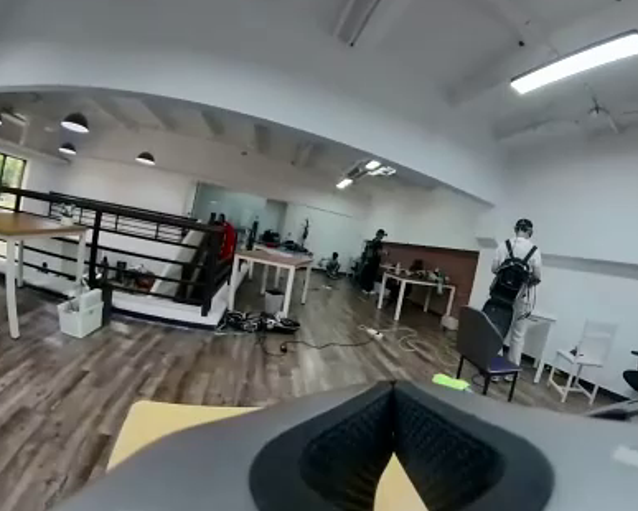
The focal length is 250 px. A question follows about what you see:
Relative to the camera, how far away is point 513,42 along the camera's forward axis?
1.526 metres

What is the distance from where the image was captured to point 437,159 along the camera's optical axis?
2829mm

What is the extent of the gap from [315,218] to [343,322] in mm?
3010

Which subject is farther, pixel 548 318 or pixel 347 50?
pixel 347 50

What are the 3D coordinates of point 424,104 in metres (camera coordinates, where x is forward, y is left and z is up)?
(2.732, -1.255, 1.991)

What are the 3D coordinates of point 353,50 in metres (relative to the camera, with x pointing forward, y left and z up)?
(2.514, -0.266, 2.468)

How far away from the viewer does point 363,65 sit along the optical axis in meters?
2.560

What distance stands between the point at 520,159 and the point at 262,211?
5293 millimetres

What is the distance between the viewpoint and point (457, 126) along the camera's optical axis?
2.841m

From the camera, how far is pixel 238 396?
1.508m

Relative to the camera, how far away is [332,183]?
581.1cm

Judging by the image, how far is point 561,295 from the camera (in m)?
2.103

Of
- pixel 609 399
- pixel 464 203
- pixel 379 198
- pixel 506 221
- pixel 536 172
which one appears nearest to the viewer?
pixel 609 399

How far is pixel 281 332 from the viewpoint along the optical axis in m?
2.695

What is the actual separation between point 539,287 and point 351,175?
429.9cm

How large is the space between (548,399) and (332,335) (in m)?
2.394

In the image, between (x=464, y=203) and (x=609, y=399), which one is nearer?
(x=609, y=399)

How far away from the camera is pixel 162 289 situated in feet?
9.498

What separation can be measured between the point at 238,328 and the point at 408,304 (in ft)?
12.447

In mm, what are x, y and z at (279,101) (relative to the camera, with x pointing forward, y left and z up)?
(2462, 481, 1602)

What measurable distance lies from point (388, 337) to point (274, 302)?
5.088 feet

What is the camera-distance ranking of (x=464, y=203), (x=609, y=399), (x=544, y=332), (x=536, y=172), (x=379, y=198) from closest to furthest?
(x=609, y=399) → (x=544, y=332) → (x=536, y=172) → (x=464, y=203) → (x=379, y=198)
